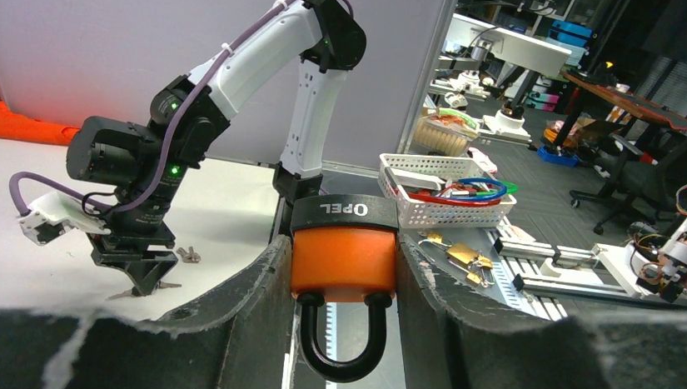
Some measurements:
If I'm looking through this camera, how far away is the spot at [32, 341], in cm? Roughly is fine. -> ~3 cm
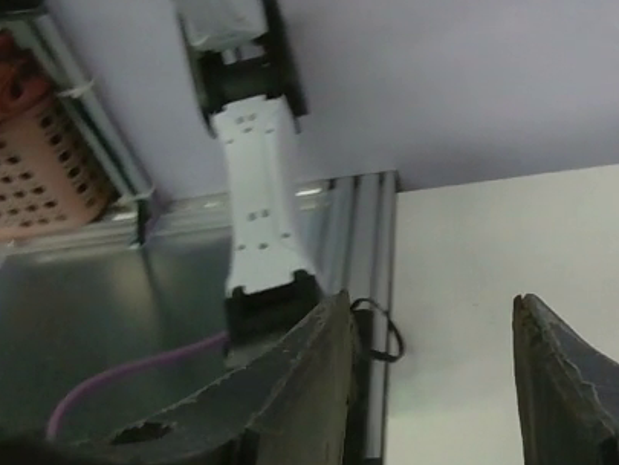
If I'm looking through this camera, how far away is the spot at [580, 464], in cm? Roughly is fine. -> ~7 cm
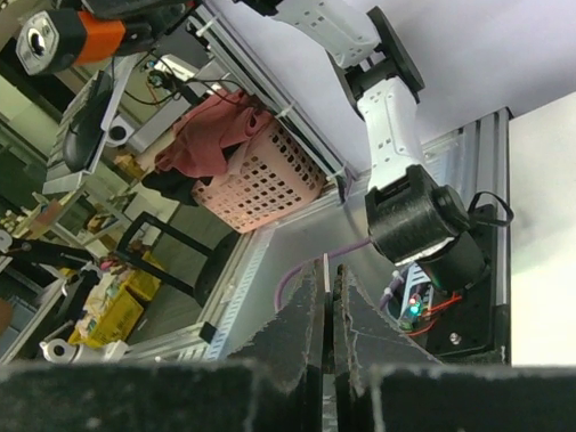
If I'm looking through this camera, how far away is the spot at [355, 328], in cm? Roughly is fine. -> ~9 cm
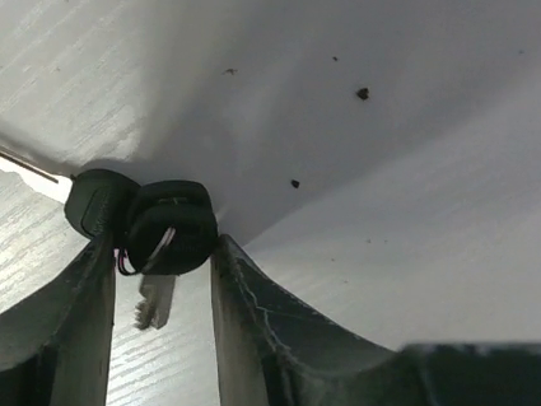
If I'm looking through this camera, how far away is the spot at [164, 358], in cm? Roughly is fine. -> ~18 cm
